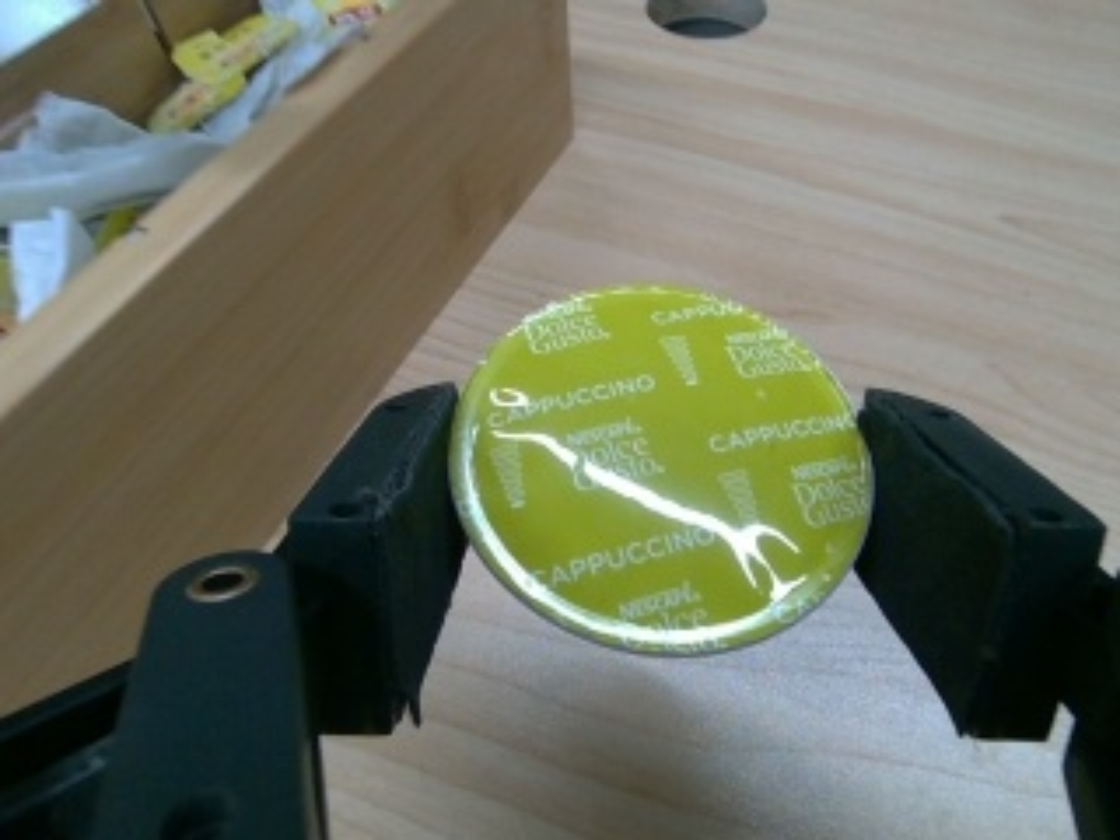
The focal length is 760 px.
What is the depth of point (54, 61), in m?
0.173
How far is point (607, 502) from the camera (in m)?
0.081
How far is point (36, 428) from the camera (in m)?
0.116
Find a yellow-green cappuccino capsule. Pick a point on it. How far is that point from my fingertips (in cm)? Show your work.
Where the fingertips would meet: at (657, 464), depth ~ 11.2 cm
Yellow-green cappuccino capsule: at (663, 463), depth ~ 8.3 cm
Ahead = object depth - fingertip depth = 8.3 - 11.2 = -2.9 cm
Right of the fingertips ~ -0.2 cm
Down from the fingertips ~ -0.2 cm
Total distance = sqrt(ahead**2 + right**2 + down**2) = sqrt((-2.9)**2 + (-0.2)**2 + (-0.2)**2) = 2.9 cm
